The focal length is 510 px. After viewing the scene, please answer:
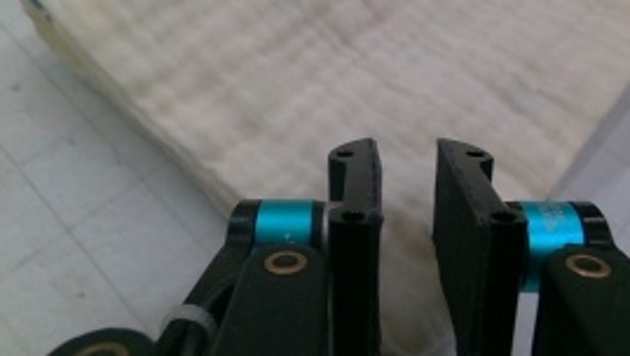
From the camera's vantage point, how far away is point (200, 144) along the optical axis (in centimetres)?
12.8

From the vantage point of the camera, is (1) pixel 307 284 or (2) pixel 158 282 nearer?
(1) pixel 307 284

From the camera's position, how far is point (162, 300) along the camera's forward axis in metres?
0.112

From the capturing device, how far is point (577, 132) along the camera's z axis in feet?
0.456

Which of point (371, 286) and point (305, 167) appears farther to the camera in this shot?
point (305, 167)

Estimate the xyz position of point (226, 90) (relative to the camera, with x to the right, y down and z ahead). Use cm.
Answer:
(-2.3, -2.4, 13.7)

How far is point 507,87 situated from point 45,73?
13.1 centimetres

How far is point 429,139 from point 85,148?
8.9 cm

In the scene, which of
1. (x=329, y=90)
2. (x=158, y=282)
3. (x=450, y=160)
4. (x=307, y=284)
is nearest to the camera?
(x=307, y=284)

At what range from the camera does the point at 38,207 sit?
12.3 cm

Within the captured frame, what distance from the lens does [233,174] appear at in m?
0.126

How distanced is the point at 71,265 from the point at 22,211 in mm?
19

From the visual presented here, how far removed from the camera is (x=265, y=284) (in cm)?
6.5

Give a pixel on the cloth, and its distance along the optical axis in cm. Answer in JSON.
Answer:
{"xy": [387, 19], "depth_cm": 15.8}

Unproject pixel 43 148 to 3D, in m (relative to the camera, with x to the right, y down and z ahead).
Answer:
(-0.067, -0.007, 0.131)

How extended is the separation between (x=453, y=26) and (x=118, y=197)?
111 mm

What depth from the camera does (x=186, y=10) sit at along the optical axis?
0.448 feet

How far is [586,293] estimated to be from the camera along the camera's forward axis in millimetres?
61
